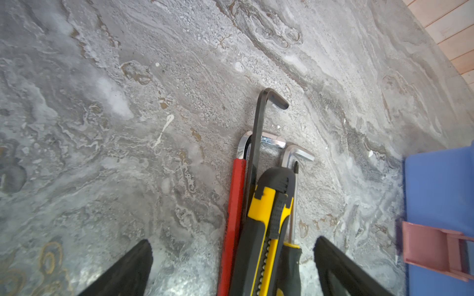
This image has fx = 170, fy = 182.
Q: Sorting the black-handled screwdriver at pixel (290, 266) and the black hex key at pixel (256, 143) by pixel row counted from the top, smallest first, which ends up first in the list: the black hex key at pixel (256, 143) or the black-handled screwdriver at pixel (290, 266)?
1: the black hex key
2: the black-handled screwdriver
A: 1
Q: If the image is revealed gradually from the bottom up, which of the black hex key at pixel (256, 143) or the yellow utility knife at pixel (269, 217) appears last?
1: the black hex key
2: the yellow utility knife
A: 1
